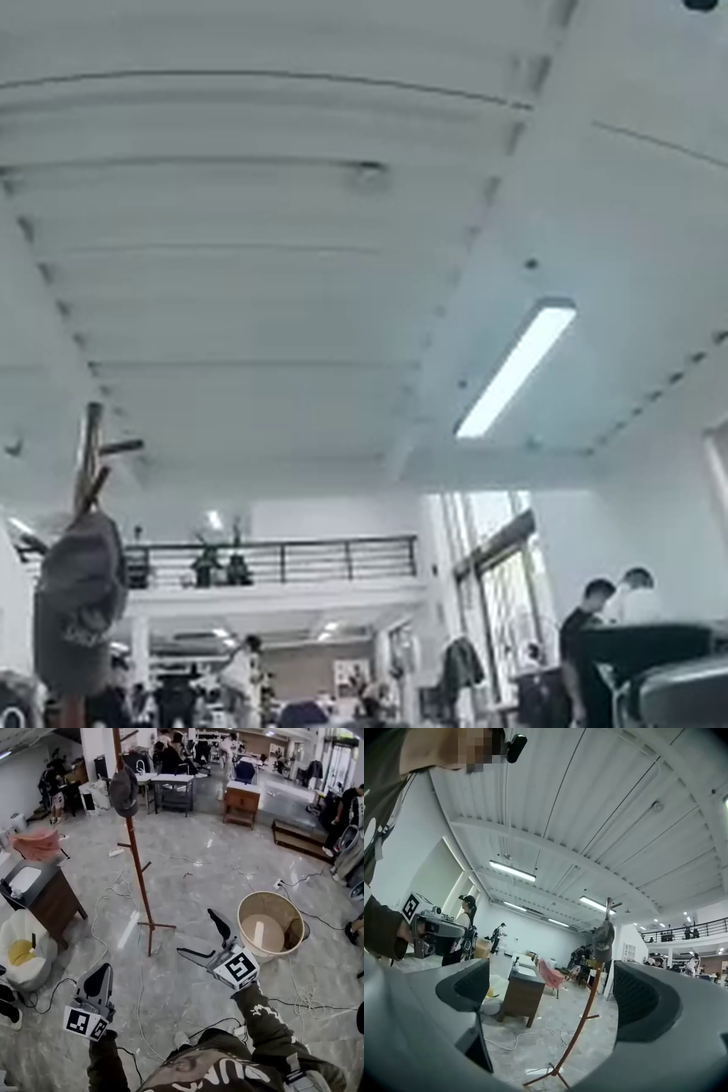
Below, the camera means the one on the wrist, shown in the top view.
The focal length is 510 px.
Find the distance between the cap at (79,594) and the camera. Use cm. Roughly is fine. 60cm
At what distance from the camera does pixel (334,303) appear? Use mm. 2513mm
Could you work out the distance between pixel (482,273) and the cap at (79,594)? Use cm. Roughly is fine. 216cm
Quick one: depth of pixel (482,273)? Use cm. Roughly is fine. 240cm
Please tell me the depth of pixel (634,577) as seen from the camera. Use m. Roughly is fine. 2.75m
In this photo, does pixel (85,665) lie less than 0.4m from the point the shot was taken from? No
